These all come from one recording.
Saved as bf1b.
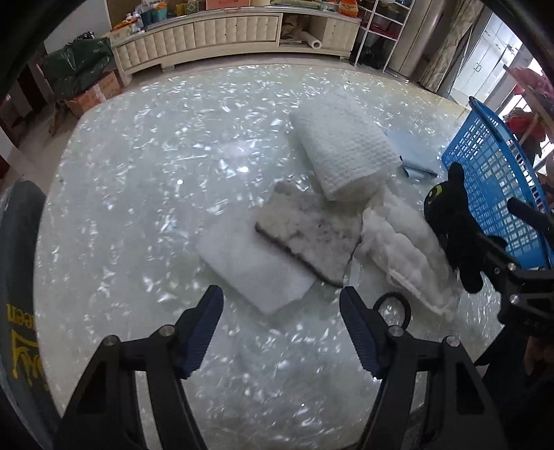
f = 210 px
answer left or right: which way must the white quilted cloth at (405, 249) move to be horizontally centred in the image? left
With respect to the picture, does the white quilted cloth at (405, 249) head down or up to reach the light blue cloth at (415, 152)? up
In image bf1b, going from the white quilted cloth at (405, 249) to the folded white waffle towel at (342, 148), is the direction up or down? up
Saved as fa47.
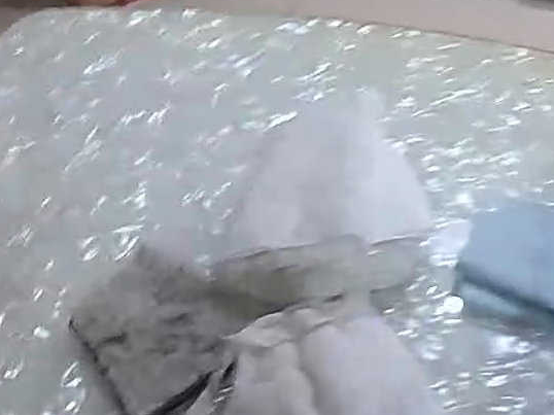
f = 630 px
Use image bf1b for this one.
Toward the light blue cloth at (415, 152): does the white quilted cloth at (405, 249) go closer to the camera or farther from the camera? farther
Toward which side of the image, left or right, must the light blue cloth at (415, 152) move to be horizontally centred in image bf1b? left
